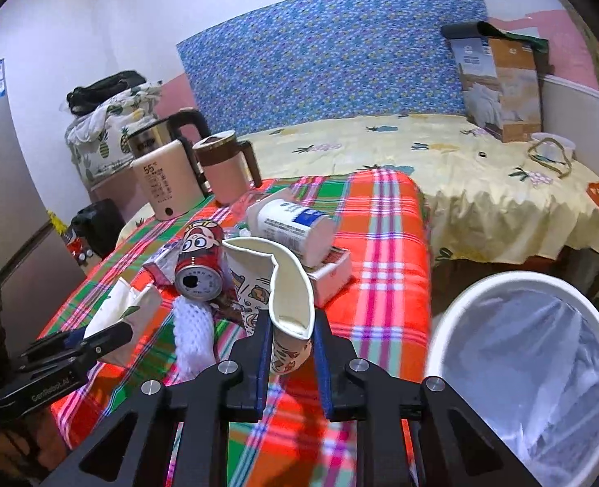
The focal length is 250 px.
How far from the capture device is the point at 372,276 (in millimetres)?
252

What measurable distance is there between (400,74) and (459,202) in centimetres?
104.6

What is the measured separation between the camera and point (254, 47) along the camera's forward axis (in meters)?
1.146

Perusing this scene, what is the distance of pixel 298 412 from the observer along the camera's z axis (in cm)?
15.5

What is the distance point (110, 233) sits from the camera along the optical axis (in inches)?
39.18

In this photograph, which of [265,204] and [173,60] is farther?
[173,60]

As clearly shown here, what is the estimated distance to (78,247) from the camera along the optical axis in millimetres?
910

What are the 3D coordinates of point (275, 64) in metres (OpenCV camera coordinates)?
(-0.123, -1.042, 1.203)

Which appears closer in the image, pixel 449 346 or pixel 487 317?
pixel 449 346

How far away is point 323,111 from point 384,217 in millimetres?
1239

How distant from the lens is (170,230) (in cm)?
46.2

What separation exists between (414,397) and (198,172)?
590 millimetres

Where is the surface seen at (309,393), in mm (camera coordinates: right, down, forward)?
(9, 113, 167)

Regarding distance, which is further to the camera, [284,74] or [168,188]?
[284,74]

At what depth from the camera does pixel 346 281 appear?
245 mm

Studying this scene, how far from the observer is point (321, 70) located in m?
1.183

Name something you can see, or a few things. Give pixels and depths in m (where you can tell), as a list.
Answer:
- white mesh sleeve (192, 332)
- bed (459, 176): 0.550 m
- flat box (332, 271): 0.224 m
- white tub (293, 228): 0.211 m

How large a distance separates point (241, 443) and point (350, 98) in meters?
1.518
